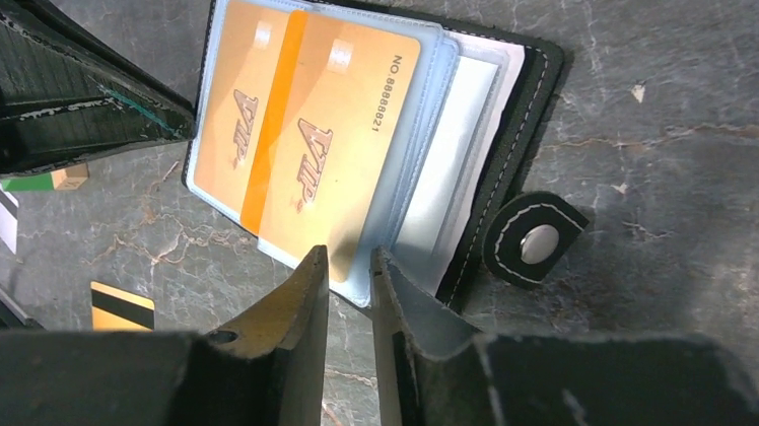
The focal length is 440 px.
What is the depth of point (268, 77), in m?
0.175
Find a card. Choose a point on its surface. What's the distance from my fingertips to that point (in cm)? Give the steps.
Where the fingertips would meet: pixel (349, 253), depth: about 15.0 cm
Card: pixel (339, 90), depth: about 15.2 cm
Ahead = object depth - fingertip depth = 15.2 - 15.0 = 0.2 cm
Right of the fingertips: about -0.3 cm
Down from the fingertips: about -5.6 cm
Distance = sqrt(ahead^2 + right^2 + down^2) = sqrt(0.2^2 + (-0.3)^2 + (-5.6)^2) = 5.6 cm
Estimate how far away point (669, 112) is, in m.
0.106
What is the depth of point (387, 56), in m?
0.140
